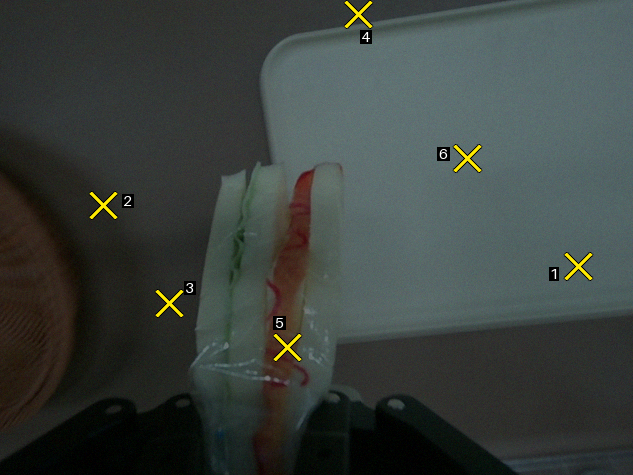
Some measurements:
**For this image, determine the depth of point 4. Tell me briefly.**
Point 4 lies at roughly 29.8 centimetres from the camera.

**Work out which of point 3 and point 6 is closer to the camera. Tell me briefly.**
Comparing point 3 with point 6, the nearer to the camera is point 6.

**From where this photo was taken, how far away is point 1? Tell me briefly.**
The depth of point 1 is 33.8 centimetres.

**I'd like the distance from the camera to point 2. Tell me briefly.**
Point 2 lies at roughly 34.7 centimetres from the camera.

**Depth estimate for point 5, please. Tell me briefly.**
Relative to the camera, point 5 sits at a depth of 10.9 centimetres.

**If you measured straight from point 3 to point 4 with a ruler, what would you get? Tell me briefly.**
Taking depth into account, point 3 and point 4 are 30.3 centimetres apart.

